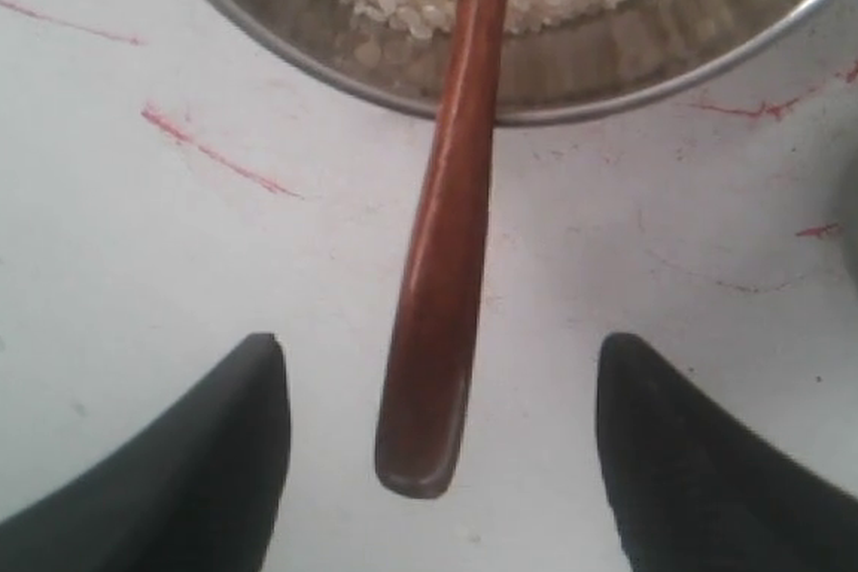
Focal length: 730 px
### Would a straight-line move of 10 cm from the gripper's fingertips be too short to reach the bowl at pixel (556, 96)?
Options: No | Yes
No

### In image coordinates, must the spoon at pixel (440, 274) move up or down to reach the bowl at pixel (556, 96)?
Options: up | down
up

